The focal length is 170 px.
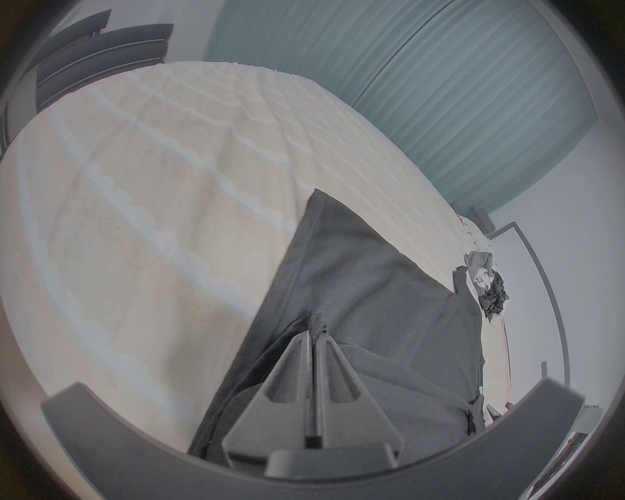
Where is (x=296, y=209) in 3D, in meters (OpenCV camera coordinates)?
(-0.015, -0.042, 0.169)

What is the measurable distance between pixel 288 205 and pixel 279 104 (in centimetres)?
31.9

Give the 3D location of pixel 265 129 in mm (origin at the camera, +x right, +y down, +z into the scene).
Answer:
(-67, -179, 213)

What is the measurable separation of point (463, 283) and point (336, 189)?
0.411 metres

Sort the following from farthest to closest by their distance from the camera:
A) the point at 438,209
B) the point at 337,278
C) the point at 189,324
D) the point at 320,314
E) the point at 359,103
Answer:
the point at 359,103, the point at 438,209, the point at 337,278, the point at 320,314, the point at 189,324

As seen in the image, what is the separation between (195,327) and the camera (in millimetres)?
83

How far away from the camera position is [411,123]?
3.432ft

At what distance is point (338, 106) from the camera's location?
2.129ft

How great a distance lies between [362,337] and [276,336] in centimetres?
7.4

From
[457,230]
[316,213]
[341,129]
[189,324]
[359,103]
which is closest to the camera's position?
[189,324]

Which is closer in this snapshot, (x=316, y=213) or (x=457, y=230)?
(x=316, y=213)

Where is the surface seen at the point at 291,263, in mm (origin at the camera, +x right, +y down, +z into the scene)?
(-16, 11, 135)

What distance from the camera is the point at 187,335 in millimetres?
79

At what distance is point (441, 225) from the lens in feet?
1.758

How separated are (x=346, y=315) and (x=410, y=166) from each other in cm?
101.4

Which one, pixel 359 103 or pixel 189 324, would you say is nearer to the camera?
pixel 189 324

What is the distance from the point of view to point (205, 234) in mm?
112

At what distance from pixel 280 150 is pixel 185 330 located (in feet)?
0.713

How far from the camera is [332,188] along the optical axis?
0.749 ft

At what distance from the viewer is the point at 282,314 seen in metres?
0.113

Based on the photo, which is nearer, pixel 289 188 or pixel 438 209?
pixel 289 188

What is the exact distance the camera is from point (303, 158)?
0.225 metres
